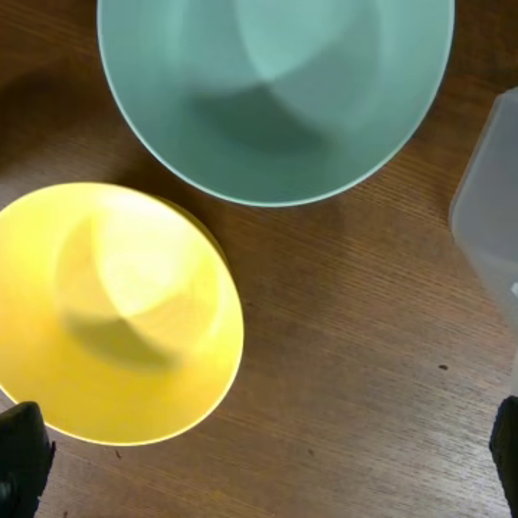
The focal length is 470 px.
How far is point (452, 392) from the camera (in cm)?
24.2
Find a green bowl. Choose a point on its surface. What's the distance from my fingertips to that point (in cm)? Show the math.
Where the fingertips would meet: at (272, 425), depth ≈ 9.5 cm
Green bowl: at (276, 91), depth ≈ 20.6 cm
Forward = object depth - fingertip depth = 20.6 - 9.5 = 11.1 cm
Right of the fingertips ≈ 0.1 cm
Down from the fingertips ≈ -10.8 cm
Distance = √(forward² + right² + down²) = √(11.1² + 0.1² + (-10.8)²) = 15.5 cm
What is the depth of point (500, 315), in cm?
22.8
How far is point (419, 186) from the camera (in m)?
0.213
